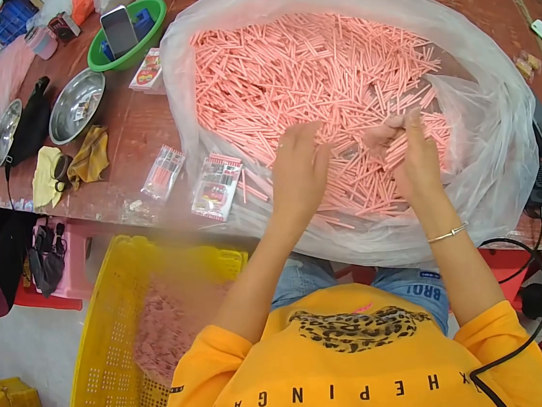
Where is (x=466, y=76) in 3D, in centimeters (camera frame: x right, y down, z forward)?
(38.0, -26.4, 45.6)

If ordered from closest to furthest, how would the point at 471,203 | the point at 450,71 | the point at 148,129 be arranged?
the point at 471,203 < the point at 450,71 < the point at 148,129

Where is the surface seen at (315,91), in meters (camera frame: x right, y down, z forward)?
(0.074, -0.199, 0.492)

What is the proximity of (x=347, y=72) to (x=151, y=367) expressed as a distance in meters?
0.894

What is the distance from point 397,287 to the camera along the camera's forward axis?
547mm

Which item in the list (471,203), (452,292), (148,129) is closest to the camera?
(452,292)

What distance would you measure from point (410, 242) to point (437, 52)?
40.1cm

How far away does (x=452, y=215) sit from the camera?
32.0 centimetres

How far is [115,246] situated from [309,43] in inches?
26.47

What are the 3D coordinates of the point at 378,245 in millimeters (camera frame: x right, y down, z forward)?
(162, 64, 423)

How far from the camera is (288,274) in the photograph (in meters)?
0.589

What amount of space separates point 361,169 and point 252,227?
199 millimetres

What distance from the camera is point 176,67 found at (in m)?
0.443

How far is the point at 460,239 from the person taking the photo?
0.317 meters

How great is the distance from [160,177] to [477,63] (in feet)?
1.942

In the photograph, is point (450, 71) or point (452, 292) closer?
point (452, 292)

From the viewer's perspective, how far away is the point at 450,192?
1.306ft

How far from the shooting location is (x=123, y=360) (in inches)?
27.44

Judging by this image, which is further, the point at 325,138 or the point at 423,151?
the point at 325,138

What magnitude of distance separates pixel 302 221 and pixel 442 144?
0.939ft

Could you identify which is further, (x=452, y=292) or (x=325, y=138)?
(x=325, y=138)

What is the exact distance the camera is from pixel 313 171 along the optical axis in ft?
1.219

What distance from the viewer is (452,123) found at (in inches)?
16.69
